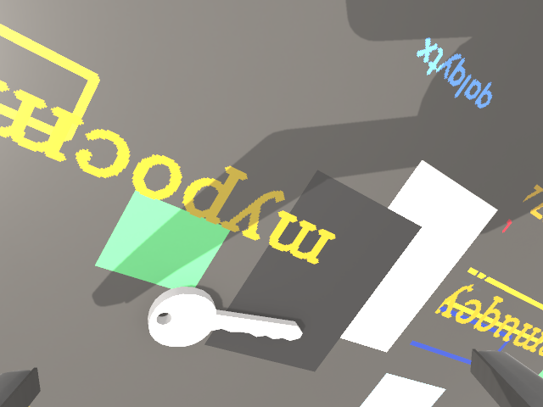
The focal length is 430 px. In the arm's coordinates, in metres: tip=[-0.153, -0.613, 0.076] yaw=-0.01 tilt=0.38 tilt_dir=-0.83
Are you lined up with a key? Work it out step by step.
Key: at (204, 318)
Where the gripper would land: (223, 273)
Error right in the picture ≈ -0.006 m
Error up in the picture ≈ -0.012 m
Picture right, in the arm's axes = (cos(yaw), sin(yaw)) = (cos(-0.01), sin(-0.01)) = (1.000, -0.010)
Picture up, in the arm's axes = (-sin(yaw), cos(yaw)) = (0.010, 1.000)
Move = error right · picture right + error up · picture up = -0.006 · (1.000, -0.010) + (-0.012) · (0.010, 1.000) = (-0.006, -0.012) m
Goal = tip + move = (-0.153, -0.613) + (-0.006, -0.012) = (-0.159, -0.625) m
Length of the move = √((-0.006)² + (-0.012)²) = 0.013 m
Lined up (within 0.02 m)? 0.013 < 0.02, so yes
